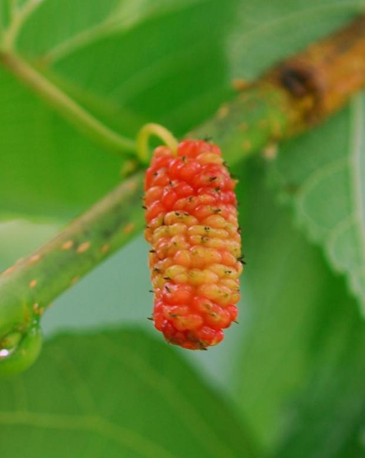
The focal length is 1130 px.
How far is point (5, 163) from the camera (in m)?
0.196
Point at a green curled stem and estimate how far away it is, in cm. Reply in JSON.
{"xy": [156, 133], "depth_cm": 14.1}
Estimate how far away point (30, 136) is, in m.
0.196
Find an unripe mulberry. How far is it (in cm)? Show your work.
Pixel: (193, 242)
Edges: (188, 140), (198, 348)
Span in pixels = sqrt((198 - 188)**2 + (348 - 140)**2) = 208 px
True span ~ 2.3 cm
Distance from the camera = focal length * true span / span in pixels = 1130 * 2.3 / 208 = 12.5 cm
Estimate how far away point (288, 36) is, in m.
0.183
